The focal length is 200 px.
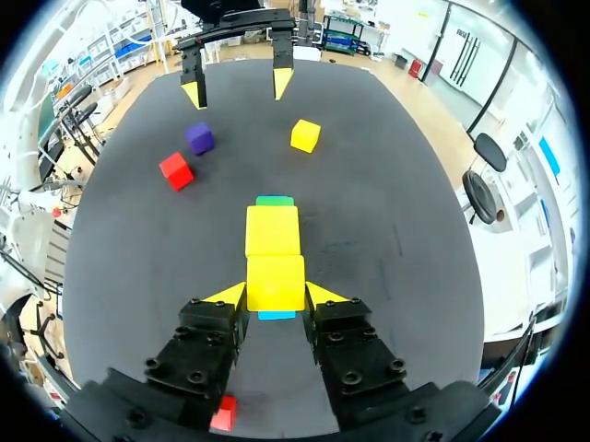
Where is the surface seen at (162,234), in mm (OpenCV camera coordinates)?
(-138, 23, 194)

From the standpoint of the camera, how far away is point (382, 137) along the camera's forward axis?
11.33 inches

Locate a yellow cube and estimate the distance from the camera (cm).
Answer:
[275,281], 9.3 cm

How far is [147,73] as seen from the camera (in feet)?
6.991

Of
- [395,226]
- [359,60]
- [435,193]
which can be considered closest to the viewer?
[395,226]

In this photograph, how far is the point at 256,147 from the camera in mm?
257

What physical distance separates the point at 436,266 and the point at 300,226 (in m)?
0.194

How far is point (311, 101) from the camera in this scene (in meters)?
0.319

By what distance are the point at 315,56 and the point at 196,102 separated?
2460 millimetres

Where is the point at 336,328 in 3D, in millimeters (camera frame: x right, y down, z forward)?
(23, 48, 69)

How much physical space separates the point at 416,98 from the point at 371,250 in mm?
3284

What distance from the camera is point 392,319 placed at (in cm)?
16.5

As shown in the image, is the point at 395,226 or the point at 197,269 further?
the point at 395,226

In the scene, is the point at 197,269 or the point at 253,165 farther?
the point at 253,165

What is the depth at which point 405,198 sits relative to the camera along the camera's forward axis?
9.23 inches

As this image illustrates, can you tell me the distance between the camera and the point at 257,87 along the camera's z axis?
13.26 inches

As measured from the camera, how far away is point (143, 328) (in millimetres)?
144

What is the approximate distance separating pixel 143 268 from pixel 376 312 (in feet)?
0.855
